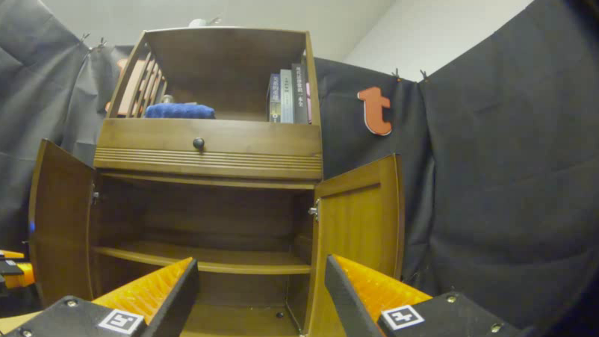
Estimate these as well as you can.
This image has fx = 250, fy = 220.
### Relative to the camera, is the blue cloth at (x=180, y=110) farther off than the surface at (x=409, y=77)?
Nope

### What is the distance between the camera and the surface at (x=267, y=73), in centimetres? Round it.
89

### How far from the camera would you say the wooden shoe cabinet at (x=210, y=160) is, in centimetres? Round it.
48

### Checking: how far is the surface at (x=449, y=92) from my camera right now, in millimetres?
1094

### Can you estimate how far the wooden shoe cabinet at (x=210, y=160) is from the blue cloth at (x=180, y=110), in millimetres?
175

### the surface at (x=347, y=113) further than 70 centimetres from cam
Yep

